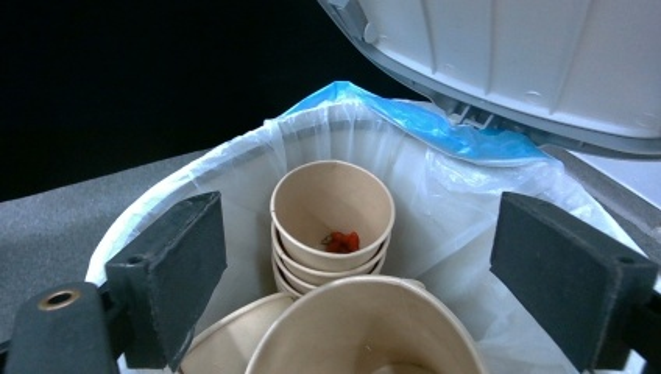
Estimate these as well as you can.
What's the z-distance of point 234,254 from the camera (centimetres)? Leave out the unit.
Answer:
22.1
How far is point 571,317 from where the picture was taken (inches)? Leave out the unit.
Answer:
2.8
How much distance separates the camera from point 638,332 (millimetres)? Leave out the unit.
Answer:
60
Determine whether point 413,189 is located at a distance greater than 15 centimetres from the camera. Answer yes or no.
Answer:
Yes
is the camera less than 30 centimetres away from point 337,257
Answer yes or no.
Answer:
Yes
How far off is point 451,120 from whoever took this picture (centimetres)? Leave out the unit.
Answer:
19.4
